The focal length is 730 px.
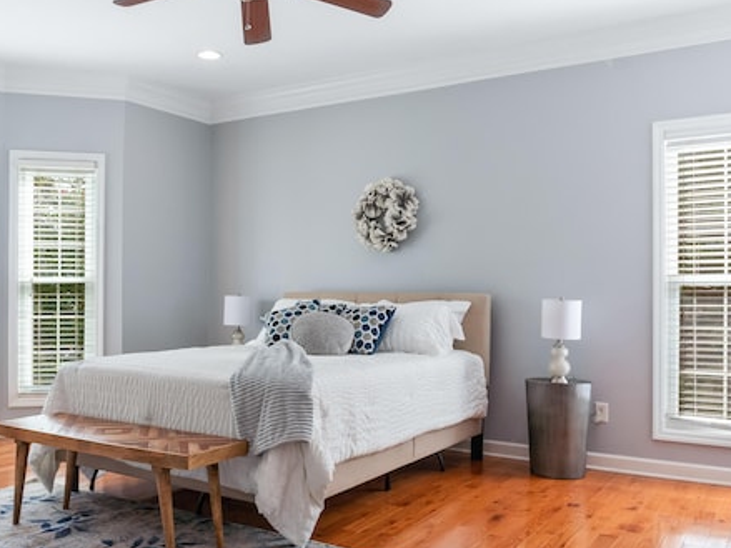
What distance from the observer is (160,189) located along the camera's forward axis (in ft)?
18.7

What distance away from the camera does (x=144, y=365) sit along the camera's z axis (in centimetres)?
349

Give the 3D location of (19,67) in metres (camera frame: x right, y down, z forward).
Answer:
(-2.46, -1.47, 5.10)

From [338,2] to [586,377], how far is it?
2.68 metres

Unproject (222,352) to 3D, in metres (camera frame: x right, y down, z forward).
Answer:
(-0.85, 0.46, 4.31)

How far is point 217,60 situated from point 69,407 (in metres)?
2.62

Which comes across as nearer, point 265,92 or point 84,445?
point 84,445

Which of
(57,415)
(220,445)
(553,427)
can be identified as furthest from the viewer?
(553,427)

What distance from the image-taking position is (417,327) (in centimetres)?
450

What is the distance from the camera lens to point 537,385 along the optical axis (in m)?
4.29

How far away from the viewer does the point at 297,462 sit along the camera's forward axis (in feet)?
9.78

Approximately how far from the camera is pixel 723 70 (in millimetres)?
4228

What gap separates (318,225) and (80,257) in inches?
70.4

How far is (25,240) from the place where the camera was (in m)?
5.18

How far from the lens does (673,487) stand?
4.11 m

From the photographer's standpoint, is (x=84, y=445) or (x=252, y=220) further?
(x=252, y=220)

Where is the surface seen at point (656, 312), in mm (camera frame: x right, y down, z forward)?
(1673, 221, 4330)

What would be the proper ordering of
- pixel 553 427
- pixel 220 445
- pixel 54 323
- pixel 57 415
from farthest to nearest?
pixel 54 323 → pixel 553 427 → pixel 57 415 → pixel 220 445

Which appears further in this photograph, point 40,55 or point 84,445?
point 40,55

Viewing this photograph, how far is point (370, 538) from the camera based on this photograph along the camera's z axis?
3129 millimetres

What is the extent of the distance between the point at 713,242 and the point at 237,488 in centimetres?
297

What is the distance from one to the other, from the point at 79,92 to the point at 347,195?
211 centimetres

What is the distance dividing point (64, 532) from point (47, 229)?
9.20 feet
